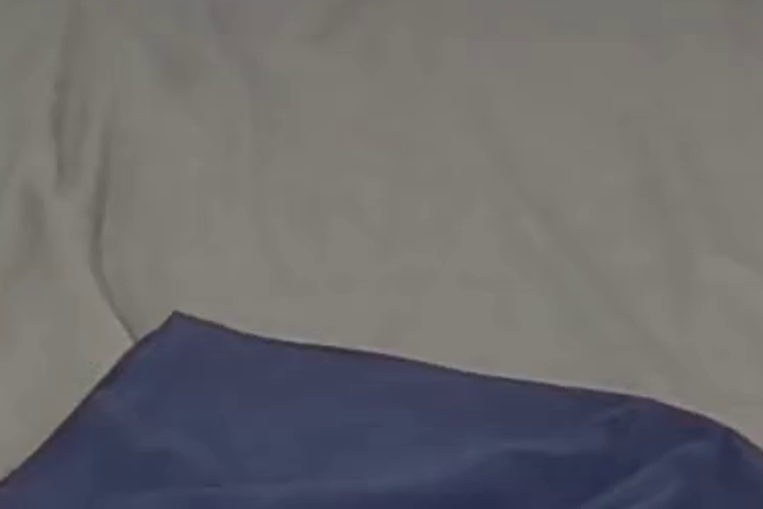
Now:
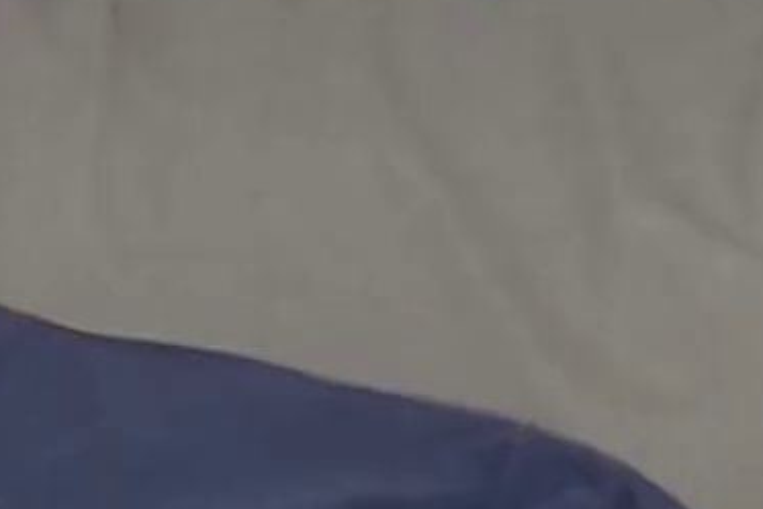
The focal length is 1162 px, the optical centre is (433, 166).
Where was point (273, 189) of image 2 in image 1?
[409, 237]
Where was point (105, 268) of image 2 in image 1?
[273, 290]
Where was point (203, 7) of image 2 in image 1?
[326, 94]
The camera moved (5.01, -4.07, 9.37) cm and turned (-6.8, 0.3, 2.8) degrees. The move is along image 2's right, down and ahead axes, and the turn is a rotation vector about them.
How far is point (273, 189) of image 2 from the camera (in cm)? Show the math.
Same point in image 1: (409, 237)
Lens distortion: small
Without the rotation = (409, 237) rotated by (6.8, -0.3, -2.8) degrees = (403, 100)
Shift in x = 403 - 273 = 130 px
Pixels from centre = 403 - 433 = -30 px
Depth = (focal length * move right - pixels from centre * move ahead) / shift = (1162 * 5.01 - (-30) * 9.37) / 130 = (5821.62 - (-281.1)) / 130 = 6102.72 / 130 = 46.9 cm
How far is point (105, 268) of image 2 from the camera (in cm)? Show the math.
Same point in image 1: (273, 290)
Lens distortion: too large to triangulate
Depth by eye: about 42.3 cm
